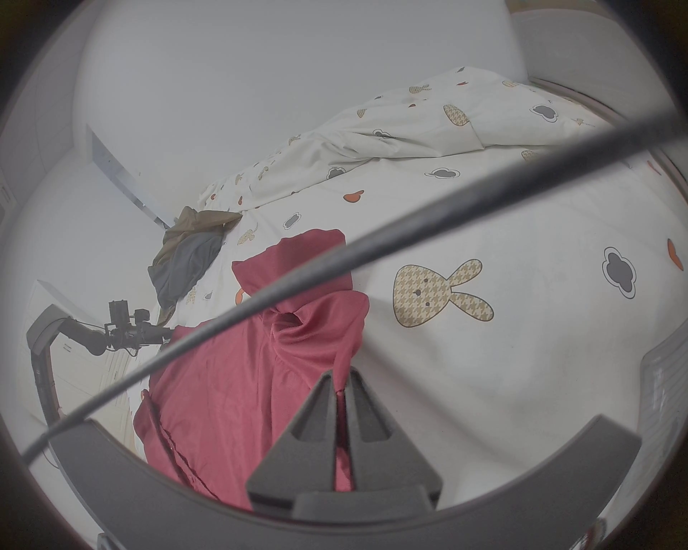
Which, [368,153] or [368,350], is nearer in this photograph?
[368,350]

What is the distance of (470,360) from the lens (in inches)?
4.11

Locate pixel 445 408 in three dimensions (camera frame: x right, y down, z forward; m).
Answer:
(0.067, 0.086, 0.096)

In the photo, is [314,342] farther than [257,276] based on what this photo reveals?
No

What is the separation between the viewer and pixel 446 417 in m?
0.092

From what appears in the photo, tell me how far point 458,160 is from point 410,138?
0.287 feet

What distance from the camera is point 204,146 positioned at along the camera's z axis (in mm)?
877

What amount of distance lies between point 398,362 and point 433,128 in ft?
1.040

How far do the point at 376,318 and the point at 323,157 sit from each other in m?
0.385

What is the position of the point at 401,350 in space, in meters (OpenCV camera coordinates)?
(0.044, 0.057, 0.133)

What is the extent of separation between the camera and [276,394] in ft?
0.468

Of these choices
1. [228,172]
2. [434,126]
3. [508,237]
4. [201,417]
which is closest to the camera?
[508,237]

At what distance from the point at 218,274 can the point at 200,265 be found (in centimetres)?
14.4

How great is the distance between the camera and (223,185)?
0.905 metres

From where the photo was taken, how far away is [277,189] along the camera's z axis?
500 millimetres

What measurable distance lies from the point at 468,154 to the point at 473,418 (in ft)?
1.061

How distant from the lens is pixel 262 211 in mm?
517

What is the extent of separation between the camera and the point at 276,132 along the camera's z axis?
78.4 cm

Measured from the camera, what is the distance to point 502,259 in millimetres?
127

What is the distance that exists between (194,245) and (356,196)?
51.8cm

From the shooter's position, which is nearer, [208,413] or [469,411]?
[469,411]

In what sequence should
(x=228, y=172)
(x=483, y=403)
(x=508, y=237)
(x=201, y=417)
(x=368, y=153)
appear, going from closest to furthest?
1. (x=483, y=403)
2. (x=508, y=237)
3. (x=201, y=417)
4. (x=368, y=153)
5. (x=228, y=172)

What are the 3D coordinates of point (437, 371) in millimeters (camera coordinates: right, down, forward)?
(65, 67, 112)
